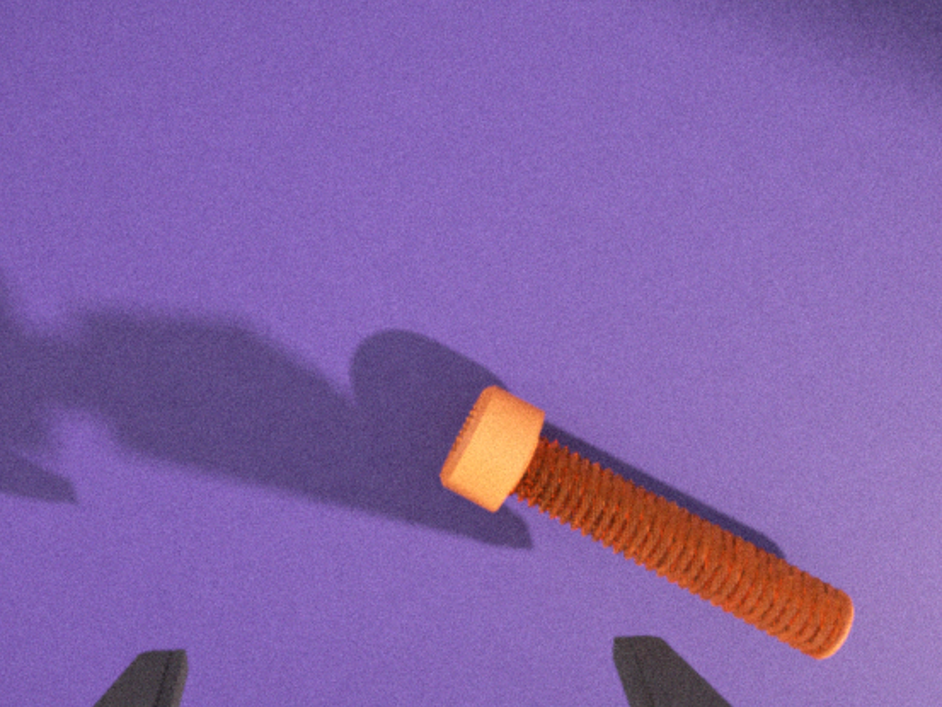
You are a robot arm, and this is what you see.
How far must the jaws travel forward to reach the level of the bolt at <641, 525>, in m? Roughly 0.009 m
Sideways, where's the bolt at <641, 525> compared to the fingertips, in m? Right: 0.038 m
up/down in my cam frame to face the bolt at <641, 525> Up
